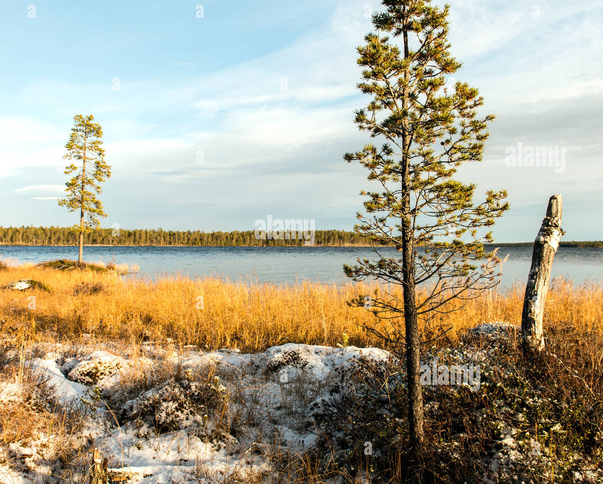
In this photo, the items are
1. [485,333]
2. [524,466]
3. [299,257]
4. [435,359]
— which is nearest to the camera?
[524,466]

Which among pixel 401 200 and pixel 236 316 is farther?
pixel 236 316

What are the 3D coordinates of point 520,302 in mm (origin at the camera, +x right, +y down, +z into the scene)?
(6304, 1762, 10764)

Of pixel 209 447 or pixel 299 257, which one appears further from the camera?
pixel 299 257

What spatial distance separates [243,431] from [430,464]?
2.00m

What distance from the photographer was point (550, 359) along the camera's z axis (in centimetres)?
460

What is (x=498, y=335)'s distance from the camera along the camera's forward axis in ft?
18.4

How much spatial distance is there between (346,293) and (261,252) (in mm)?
44205

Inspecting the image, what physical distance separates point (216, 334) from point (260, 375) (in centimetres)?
248

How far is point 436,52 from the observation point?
3.45m

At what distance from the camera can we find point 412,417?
11.2ft

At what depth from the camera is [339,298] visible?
10666 mm

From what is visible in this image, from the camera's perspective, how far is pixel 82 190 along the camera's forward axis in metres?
22.9

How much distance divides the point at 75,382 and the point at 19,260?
3674 centimetres

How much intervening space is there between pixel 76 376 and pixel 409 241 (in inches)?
195

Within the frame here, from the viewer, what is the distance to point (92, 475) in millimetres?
2862

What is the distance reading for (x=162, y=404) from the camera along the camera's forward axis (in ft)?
13.6

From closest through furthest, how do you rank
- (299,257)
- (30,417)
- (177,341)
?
(30,417)
(177,341)
(299,257)

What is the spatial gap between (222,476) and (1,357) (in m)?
4.21

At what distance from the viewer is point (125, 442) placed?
149 inches

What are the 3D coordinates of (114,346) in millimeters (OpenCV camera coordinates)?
(-3589, 2005, 6726)

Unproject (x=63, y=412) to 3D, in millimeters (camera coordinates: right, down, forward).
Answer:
(-2841, 2028, 4126)

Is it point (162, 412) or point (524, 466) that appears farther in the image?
point (162, 412)
